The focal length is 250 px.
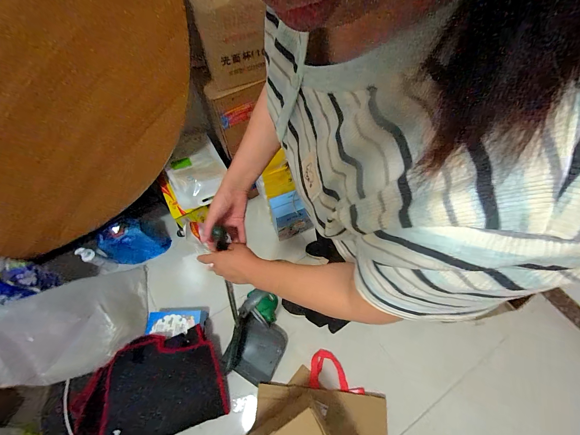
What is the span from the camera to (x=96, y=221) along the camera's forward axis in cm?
91.7

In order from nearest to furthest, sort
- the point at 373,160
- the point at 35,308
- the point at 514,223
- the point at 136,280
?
the point at 514,223
the point at 373,160
the point at 35,308
the point at 136,280

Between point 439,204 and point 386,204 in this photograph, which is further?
point 386,204

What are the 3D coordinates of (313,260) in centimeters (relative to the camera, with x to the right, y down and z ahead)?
(11.4, 21.4, 125.2)

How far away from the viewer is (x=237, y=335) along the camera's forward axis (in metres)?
1.062

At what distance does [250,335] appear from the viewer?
1.115m

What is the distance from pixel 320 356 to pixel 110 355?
947mm

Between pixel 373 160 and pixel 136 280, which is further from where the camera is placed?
pixel 136 280

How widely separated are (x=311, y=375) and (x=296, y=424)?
0.320m

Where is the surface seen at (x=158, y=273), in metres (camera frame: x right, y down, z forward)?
(-0.706, 0.301, 1.358)

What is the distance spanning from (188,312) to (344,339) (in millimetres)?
686

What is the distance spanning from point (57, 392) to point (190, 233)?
735mm

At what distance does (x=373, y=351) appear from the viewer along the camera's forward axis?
108.4 cm

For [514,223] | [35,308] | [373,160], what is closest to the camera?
[514,223]

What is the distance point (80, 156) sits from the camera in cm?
69.9

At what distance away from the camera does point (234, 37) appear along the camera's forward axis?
2.537 ft

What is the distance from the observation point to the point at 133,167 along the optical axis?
0.929m

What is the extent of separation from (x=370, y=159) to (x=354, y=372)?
3.705 feet

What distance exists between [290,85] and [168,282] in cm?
140.7

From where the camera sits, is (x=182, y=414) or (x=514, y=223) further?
(x=182, y=414)

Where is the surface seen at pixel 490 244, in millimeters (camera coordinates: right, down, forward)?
(90, 12, 113)

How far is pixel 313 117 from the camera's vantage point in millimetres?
228

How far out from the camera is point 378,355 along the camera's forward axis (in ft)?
3.534
